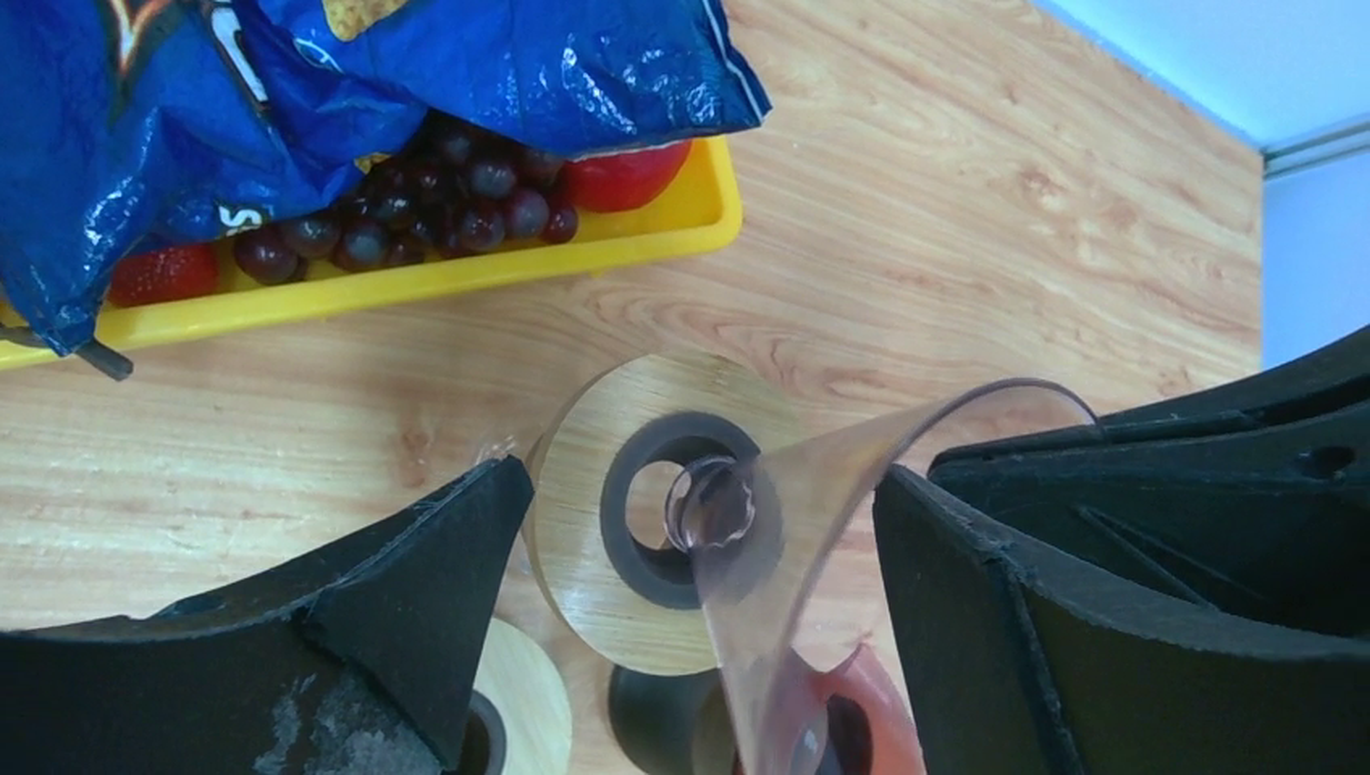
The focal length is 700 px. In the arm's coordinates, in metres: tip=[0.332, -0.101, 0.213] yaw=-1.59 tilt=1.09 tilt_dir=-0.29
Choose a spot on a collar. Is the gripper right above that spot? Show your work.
Collar: at (582, 565)
Where the gripper would land: (596, 477)
Gap right in the image ~ -0.003 m
Gap up in the image ~ -0.024 m
Image right, in the arm's axes = (cos(yaw), sin(yaw)) = (cos(-1.59), sin(-1.59)) = (-0.019, -1.000)
Image up, in the arm's axes = (-sin(yaw), cos(yaw)) = (1.000, -0.019)
Move = gap right * image right + gap up * image up = -0.003 * (-0.019, -1.000) + (-0.024) * (1.000, -0.019) = (-0.024, 0.003) m
New position = tip + move = (0.332, -0.101) + (-0.024, 0.003) = (0.308, -0.098) m
Distance to move = sqrt((-0.024)**2 + 0.003**2) = 0.024 m
Lined up (within 0.02 m)? 0.024 >= 0.02, so no
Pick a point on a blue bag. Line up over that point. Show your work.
Blue bag: at (323, 81)
Where the gripper would land: (596, 477)
Gap right in the image ~ -0.080 m
Gap up in the image ~ 0.125 m
Image right, in the arm's axes = (cos(yaw), sin(yaw)) = (cos(-1.59), sin(-1.59)) = (-0.019, -1.000)
Image up, in the arm's axes = (-sin(yaw), cos(yaw)) = (1.000, -0.019)
Move = gap right * image right + gap up * image up = -0.080 * (-0.019, -1.000) + 0.125 * (1.000, -0.019) = (0.127, 0.078) m
New position = tip + move = (0.332, -0.101) + (0.127, 0.078) = (0.459, -0.023) m
Distance to move = sqrt(0.127**2 + 0.078**2) = 0.149 m
Lined up already (within 0.02 m)? 0.149 >= 0.02, so no
